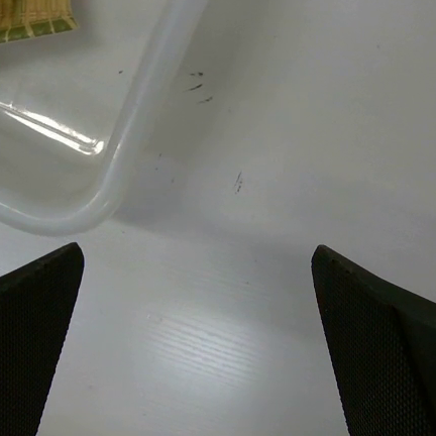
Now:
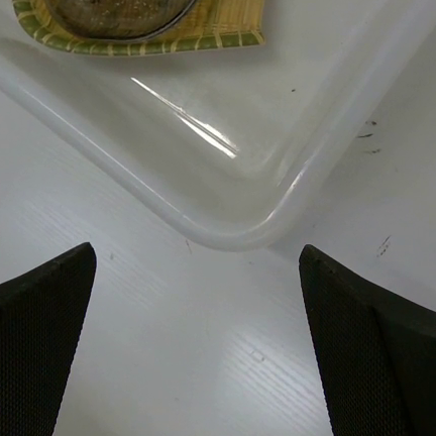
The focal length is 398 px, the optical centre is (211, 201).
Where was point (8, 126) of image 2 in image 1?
out of view
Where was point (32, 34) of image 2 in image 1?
out of view
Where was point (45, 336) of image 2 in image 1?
on the gripper
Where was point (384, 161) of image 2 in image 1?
[218, 107]
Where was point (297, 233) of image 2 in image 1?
[159, 193]
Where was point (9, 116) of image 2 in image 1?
out of view
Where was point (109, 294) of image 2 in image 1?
out of view
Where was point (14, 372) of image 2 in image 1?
on the gripper
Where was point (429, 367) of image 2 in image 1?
on the gripper
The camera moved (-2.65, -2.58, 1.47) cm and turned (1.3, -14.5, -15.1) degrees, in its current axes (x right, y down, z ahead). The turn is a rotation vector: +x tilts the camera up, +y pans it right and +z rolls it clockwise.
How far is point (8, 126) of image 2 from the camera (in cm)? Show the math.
In image 1: out of view, so can't triangulate
Depth ≈ 36.8 cm
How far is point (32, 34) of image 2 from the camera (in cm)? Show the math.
In image 1: out of view, so can't triangulate
Depth ≈ 31.3 cm
